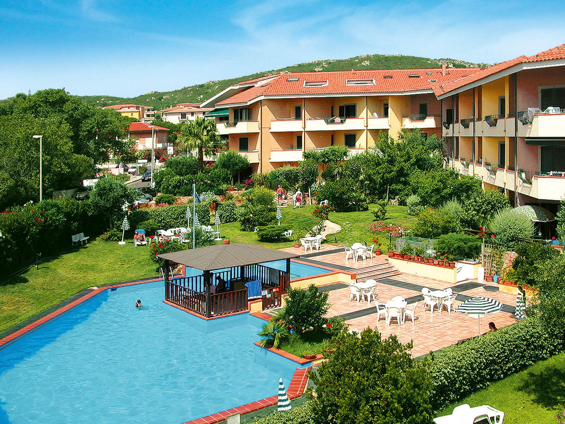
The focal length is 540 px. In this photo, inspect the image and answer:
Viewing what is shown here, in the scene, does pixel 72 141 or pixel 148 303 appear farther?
pixel 72 141

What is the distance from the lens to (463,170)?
39.4 metres

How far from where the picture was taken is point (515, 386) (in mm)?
13566

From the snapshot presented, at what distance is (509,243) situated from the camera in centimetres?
2414

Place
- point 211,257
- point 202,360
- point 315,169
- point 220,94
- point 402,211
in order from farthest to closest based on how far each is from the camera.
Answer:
1. point 220,94
2. point 315,169
3. point 402,211
4. point 211,257
5. point 202,360

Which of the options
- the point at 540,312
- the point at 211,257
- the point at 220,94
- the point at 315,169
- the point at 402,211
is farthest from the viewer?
the point at 220,94

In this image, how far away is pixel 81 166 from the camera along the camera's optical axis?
5335 centimetres

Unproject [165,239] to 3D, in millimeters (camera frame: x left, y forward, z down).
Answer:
(6198, 28513, 1449)

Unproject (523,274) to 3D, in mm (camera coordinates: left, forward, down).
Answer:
(-9996, 22215, 2580)

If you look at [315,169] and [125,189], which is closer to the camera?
[125,189]

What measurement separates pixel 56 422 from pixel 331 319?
837 cm

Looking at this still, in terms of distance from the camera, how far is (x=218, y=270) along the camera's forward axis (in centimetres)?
2871

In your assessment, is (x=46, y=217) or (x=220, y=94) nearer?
(x=46, y=217)

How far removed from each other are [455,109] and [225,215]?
67.1 ft

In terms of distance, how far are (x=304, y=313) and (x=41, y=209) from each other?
18.3 m

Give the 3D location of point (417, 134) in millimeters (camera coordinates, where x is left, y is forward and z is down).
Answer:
(-11028, 43885, -6347)

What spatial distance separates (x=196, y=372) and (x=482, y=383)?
7923 mm

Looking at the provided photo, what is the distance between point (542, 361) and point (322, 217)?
20.8m

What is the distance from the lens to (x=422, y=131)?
49345mm

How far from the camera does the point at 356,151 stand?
161ft

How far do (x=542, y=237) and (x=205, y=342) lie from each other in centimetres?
1794

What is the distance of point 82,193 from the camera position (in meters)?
53.1

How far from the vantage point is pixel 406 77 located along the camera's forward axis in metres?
52.2
